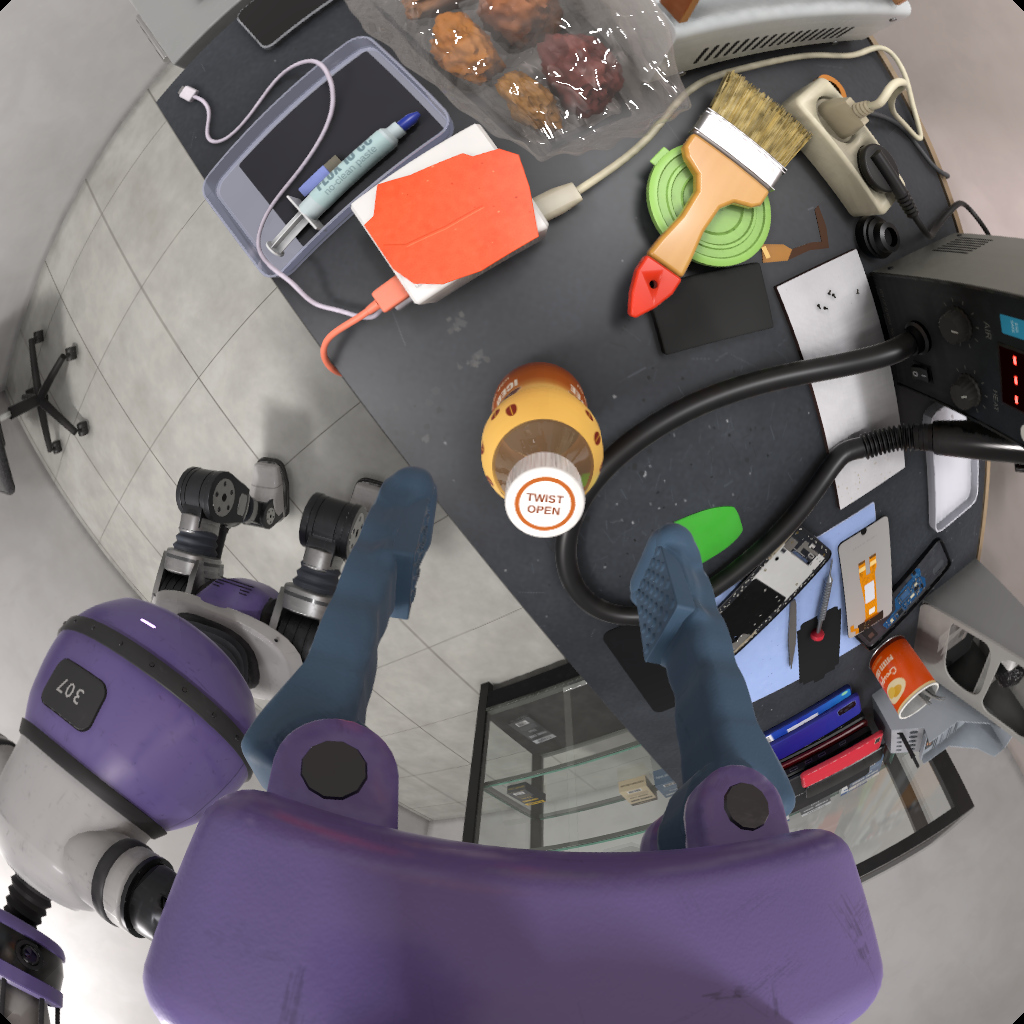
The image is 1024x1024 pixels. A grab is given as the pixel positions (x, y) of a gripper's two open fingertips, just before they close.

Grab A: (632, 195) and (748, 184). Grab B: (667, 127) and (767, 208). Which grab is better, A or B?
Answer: B

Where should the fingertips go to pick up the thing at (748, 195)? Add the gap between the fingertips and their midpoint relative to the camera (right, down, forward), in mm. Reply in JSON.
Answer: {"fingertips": [[672, 127], [748, 218]], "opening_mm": 81, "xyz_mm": [133, -226, 202]}

